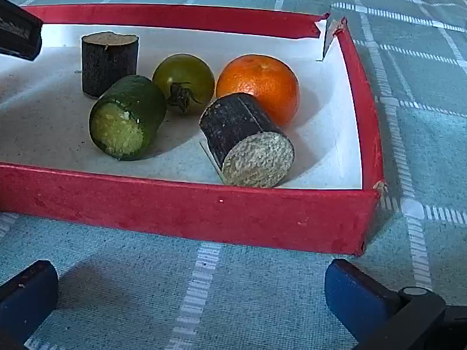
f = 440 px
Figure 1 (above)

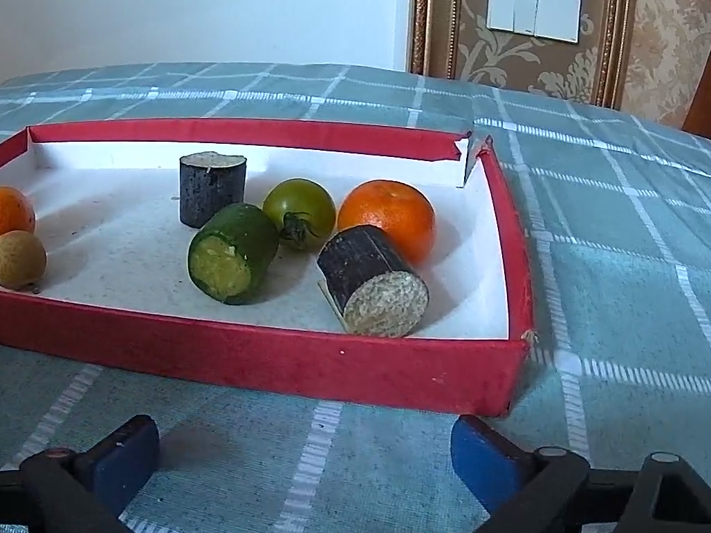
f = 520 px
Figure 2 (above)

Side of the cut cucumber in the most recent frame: left.
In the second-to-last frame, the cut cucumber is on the left.
